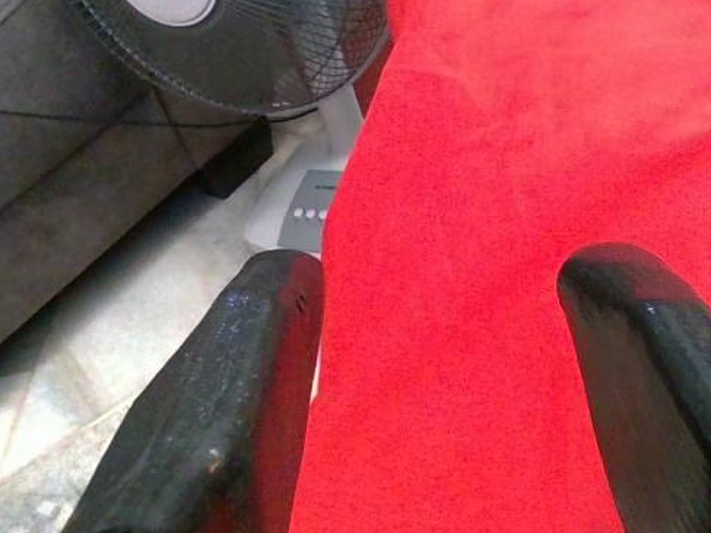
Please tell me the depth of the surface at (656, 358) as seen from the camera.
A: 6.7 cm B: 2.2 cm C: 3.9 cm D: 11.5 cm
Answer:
A
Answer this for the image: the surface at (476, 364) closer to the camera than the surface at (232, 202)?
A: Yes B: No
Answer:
A
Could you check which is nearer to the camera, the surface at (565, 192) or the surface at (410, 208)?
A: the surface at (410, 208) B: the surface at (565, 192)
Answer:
B
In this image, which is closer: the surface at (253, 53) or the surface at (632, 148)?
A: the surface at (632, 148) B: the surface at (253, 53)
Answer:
A
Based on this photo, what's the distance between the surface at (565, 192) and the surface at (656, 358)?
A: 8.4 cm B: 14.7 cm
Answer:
B
